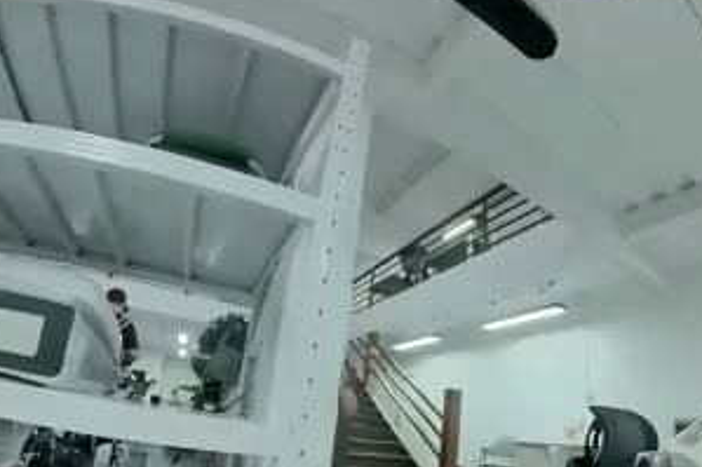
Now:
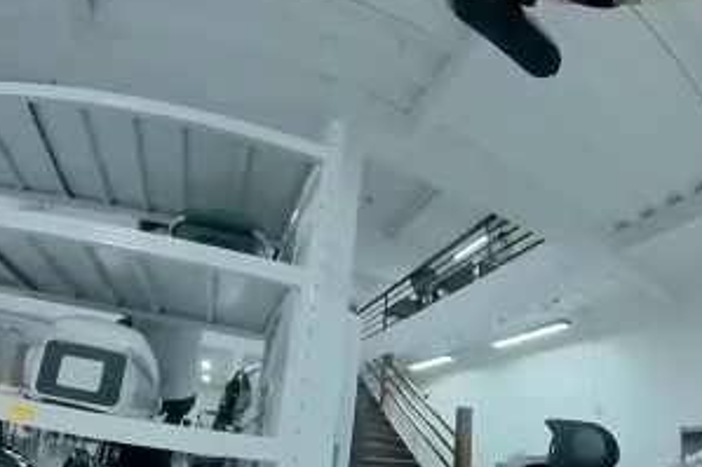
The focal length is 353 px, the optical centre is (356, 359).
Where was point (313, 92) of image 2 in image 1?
[318, 33]
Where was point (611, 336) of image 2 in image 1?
[606, 323]
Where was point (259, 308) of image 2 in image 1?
[249, 260]
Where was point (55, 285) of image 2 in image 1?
[1, 227]
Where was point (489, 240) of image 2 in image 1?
[479, 222]
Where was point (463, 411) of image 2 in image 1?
[452, 394]
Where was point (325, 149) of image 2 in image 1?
[344, 65]
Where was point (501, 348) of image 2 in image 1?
[492, 330]
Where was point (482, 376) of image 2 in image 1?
[472, 358]
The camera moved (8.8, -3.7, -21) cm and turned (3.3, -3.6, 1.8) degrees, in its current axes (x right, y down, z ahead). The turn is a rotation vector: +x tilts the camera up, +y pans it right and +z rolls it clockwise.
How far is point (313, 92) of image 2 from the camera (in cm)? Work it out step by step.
In image 1: (318, 33)
Lens distortion: too large to triangulate
Estimated depth ~ 165.3 cm
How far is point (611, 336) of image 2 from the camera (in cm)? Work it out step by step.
In image 1: (606, 323)
Lens distortion: too large to triangulate
Estimated depth ~ 346.8 cm
